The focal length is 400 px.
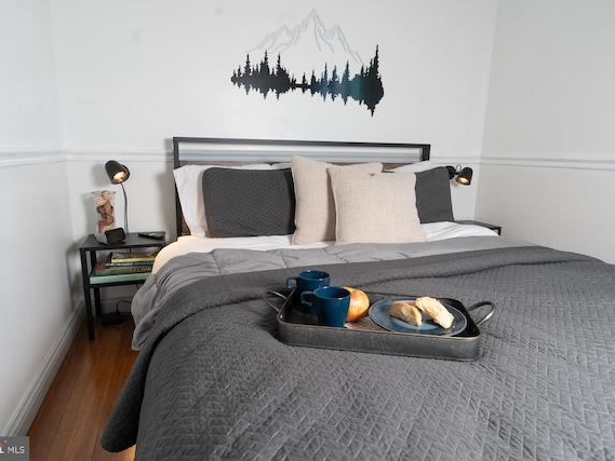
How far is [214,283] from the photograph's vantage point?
1194 millimetres

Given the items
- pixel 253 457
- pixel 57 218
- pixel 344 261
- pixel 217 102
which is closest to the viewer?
pixel 253 457

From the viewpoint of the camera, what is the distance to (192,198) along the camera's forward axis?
2.13 metres

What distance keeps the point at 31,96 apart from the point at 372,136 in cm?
194

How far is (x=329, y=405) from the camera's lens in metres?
0.67

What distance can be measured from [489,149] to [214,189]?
6.87ft

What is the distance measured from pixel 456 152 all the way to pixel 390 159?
58 cm

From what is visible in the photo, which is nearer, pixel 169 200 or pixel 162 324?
pixel 162 324

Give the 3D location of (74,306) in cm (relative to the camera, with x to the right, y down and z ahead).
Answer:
(-133, 43, 225)

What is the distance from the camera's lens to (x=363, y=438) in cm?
59

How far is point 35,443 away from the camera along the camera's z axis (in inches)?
55.4

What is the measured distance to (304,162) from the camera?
2.10 metres

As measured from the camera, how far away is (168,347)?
947mm

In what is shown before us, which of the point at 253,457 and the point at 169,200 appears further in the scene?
the point at 169,200

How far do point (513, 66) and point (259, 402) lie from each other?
2.92 meters

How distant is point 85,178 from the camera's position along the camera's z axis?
7.40 feet

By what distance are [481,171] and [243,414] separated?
2916 millimetres

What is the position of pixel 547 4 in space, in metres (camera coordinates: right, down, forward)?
(1.49, -1.40, 2.50)

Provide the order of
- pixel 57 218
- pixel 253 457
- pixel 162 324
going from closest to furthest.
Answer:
pixel 253 457
pixel 162 324
pixel 57 218

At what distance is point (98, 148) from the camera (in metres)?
2.23

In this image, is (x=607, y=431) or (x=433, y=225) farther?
(x=433, y=225)

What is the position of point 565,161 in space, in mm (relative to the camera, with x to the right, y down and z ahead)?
(1543, -414, 2411)

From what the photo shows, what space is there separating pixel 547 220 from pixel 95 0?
115 inches
